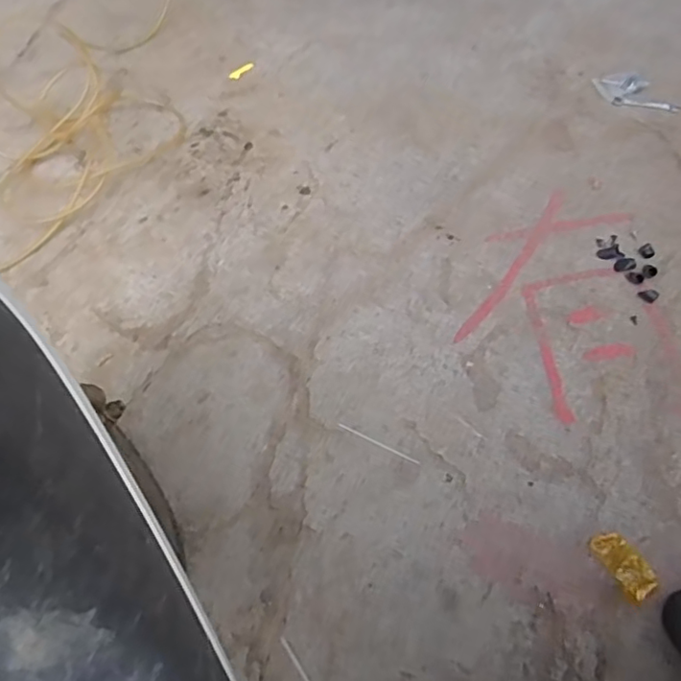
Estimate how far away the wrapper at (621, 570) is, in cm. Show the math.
Endpoints: (599, 534), (649, 596)
Real size ≈ 9.2 cm
Size in the image = √((649 − 599)² + (596 − 534)²) = 80 px
Focal length ≈ 580 px
Depth = focal length × real size / size in the image = 580 × 9.2 / 80 = 66.7 cm
